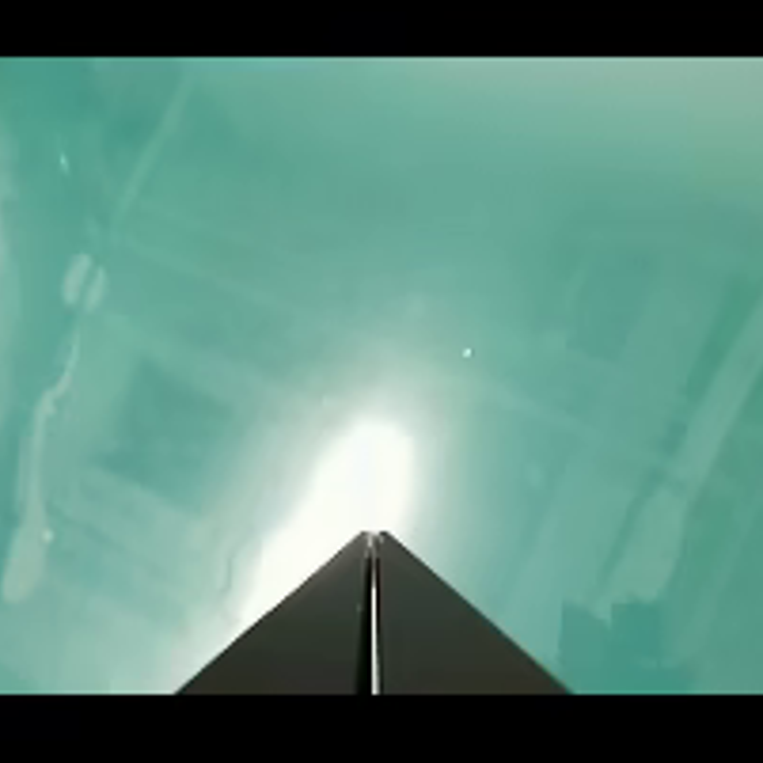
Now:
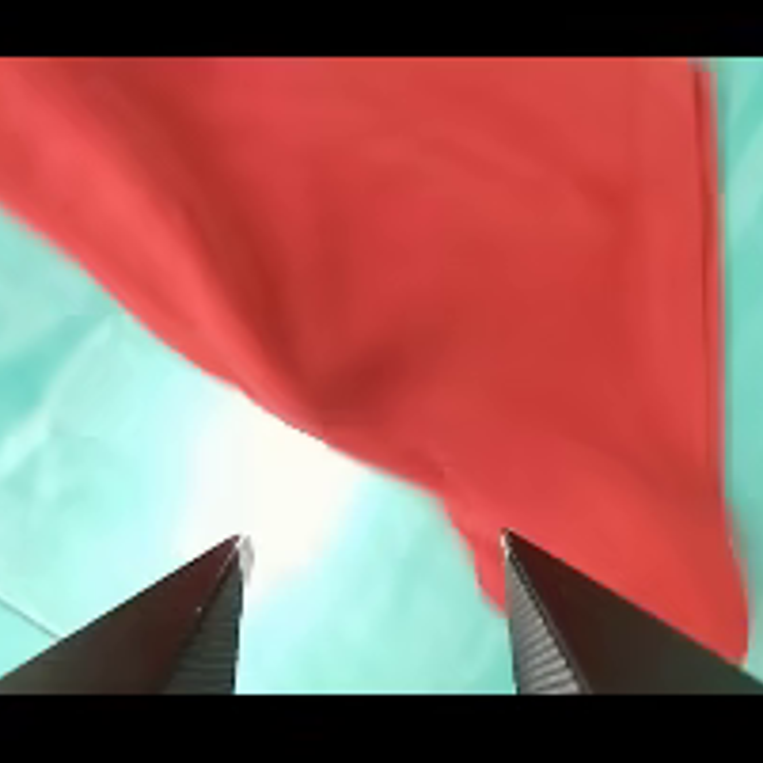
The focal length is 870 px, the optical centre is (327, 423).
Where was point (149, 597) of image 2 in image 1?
on the gripper
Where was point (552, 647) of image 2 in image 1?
on the gripper
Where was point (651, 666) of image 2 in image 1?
on the gripper
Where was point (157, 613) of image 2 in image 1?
on the gripper
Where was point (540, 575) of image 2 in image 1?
on the gripper
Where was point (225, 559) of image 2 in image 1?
on the gripper
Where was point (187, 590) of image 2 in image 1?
on the gripper
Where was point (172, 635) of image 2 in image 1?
on the gripper
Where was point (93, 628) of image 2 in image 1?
on the gripper
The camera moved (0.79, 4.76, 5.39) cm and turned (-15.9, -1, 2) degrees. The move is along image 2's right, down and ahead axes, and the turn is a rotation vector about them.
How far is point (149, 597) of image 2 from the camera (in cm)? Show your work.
Same point in image 1: it moves with the camera, so can't triangulate
Estimated depth ≈ 13.6 cm
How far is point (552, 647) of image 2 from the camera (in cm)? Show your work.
Same point in image 1: it moves with the camera, so can't triangulate
Estimated depth ≈ 13.2 cm
